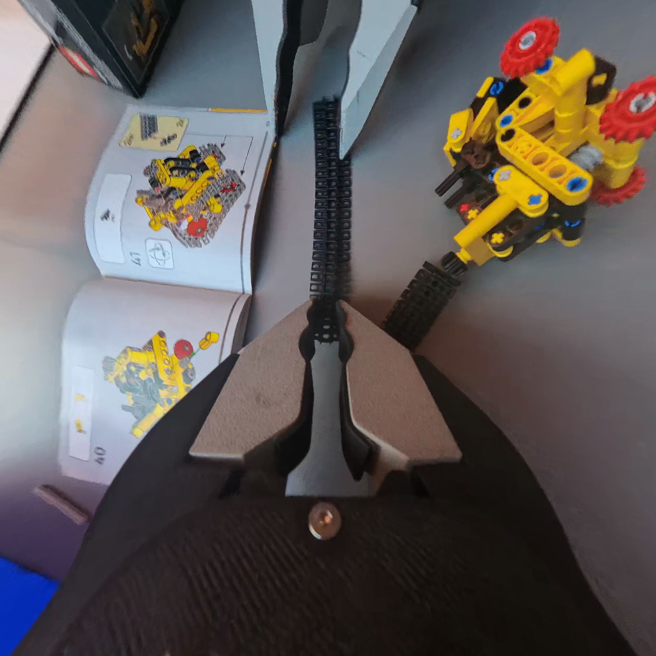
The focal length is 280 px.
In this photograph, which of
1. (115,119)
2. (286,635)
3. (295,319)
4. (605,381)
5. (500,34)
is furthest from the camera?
(115,119)

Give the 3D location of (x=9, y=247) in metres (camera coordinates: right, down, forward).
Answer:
(-0.216, -0.054, 0.187)

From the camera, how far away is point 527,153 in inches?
3.91

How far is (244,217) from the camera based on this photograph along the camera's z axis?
152mm

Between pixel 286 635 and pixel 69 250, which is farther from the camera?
pixel 69 250

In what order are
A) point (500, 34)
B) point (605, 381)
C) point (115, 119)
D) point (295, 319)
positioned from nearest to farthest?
point (295, 319)
point (605, 381)
point (500, 34)
point (115, 119)

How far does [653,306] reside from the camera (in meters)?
0.137

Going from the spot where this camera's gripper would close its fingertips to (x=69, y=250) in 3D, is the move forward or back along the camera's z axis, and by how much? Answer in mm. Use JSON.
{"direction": "forward", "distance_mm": 29}

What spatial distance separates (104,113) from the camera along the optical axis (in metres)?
0.189

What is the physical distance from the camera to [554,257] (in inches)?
5.74

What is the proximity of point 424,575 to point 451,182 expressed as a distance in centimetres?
14.9

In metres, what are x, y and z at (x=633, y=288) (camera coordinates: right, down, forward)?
(0.155, -0.020, 0.139)

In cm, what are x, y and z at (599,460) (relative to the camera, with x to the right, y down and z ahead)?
(13.1, 6.4, 13.2)

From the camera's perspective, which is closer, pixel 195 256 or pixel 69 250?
pixel 195 256

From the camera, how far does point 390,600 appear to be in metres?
0.041

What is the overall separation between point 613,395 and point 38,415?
0.323 m

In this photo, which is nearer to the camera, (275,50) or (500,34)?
(275,50)

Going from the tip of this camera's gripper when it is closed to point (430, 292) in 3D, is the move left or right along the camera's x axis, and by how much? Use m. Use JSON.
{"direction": "right", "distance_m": 0.053}

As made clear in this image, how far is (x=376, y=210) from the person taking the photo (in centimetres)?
16.1

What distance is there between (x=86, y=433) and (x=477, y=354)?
22.4cm

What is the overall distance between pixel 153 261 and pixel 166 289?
0.059 ft

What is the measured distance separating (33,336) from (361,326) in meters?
0.215

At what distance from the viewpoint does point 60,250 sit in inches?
7.18

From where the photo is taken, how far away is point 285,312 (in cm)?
16.1

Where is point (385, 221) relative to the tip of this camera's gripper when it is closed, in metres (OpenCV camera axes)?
(0.034, -0.046, 0.007)

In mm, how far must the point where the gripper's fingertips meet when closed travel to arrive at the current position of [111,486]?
115

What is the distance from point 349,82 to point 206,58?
122mm
